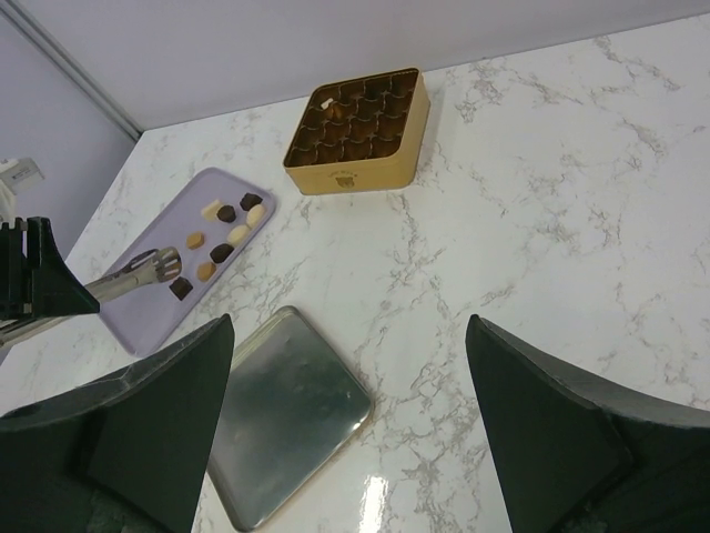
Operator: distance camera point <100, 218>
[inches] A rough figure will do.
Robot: Approximately 33 in.
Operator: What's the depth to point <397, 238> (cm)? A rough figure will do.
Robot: It's about 54 cm away.
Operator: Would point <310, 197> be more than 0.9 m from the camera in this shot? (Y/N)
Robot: N
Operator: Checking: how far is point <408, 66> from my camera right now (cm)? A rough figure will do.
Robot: Approximately 72 cm.
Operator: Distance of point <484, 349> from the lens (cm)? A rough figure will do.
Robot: I'd say 13 cm.
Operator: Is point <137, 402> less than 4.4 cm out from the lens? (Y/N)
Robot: N
